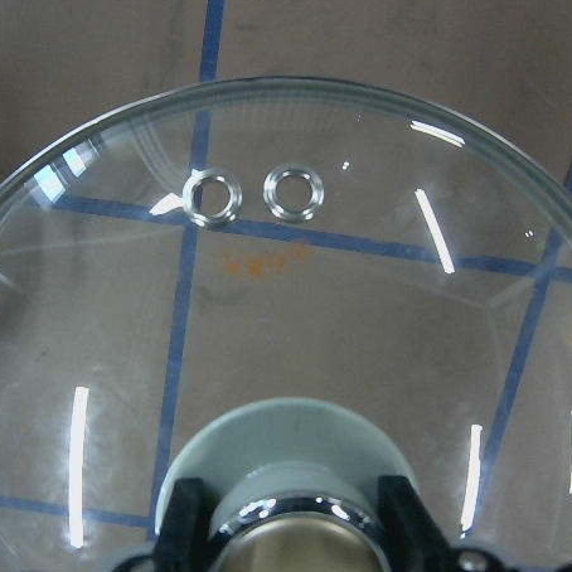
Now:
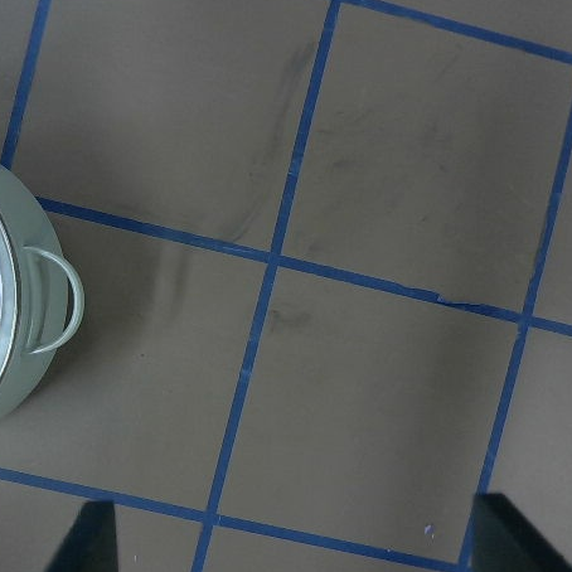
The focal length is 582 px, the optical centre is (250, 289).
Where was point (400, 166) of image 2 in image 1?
[360, 68]
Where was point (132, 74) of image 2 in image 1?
out of view
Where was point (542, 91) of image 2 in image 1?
out of view
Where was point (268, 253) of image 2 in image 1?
hidden
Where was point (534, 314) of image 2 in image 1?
[559, 263]
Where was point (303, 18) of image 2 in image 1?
out of view
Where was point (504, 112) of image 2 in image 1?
out of view
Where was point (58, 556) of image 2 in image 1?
on the gripper
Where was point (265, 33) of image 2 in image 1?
out of view
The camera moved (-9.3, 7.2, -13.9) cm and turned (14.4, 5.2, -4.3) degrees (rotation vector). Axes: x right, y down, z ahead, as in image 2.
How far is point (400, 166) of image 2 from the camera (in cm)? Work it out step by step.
Match in image 1: (360, 68)
Lens distortion: small
Corrected for the turn = (360, 68) rotated by (-14.4, -5.2, 4.3) degrees = (311, 232)
Parallax in x = 311 - 400 = -89 px
Pixels from centre = 311 - 250 = 61 px
Depth = (focal length * move right - pixels from centre * move ahead) / parallax = (582 * (-9.3) - 61 * (-13.9)) / (-89) = (-5412.6 - (-847.9)) / (-89) = -4564.7 / (-89) = 51.3 cm
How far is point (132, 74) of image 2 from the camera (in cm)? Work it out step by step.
Match in image 1: out of view, so can't triangulate
Estimated depth ≈ 50.0 cm
